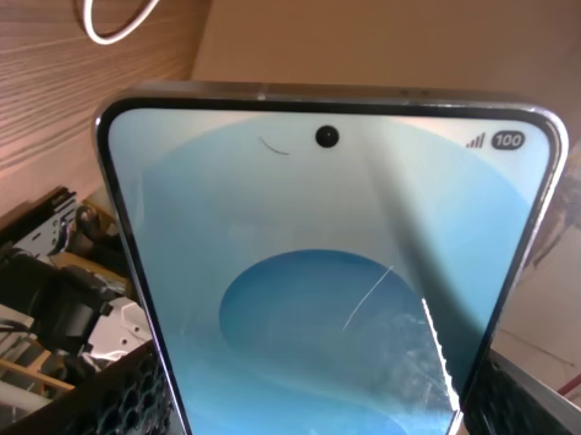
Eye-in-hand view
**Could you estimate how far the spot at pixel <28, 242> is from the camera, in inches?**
About 21.0 inches from the camera.

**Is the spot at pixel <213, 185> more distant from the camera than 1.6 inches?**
Yes

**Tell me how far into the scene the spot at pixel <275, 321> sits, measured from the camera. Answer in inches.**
The spot at pixel <275, 321> sits about 3.2 inches away.

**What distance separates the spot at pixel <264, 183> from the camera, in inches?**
Roughly 2.7 inches.

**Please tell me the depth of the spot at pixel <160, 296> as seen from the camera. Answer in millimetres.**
Somewhere near 81 millimetres.

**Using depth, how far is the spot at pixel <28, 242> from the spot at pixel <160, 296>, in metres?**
Looks like 0.549 metres.

